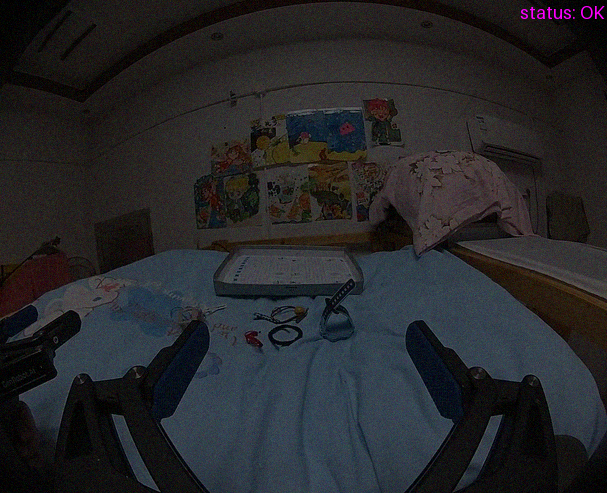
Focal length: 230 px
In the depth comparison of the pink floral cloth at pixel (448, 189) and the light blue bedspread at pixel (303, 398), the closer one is the light blue bedspread.
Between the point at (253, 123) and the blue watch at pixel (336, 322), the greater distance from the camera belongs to the point at (253, 123).
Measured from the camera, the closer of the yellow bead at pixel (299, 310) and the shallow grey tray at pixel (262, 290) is the yellow bead.
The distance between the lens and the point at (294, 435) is 168mm.
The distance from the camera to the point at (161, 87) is 1375mm.
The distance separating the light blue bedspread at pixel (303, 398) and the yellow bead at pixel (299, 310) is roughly 211mm.
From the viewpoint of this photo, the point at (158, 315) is 393mm away.
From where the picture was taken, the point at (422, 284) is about 415mm away.
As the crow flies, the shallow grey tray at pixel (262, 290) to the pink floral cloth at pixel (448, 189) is 609mm.
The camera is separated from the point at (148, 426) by 40mm.
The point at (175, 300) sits 465mm from the camera.
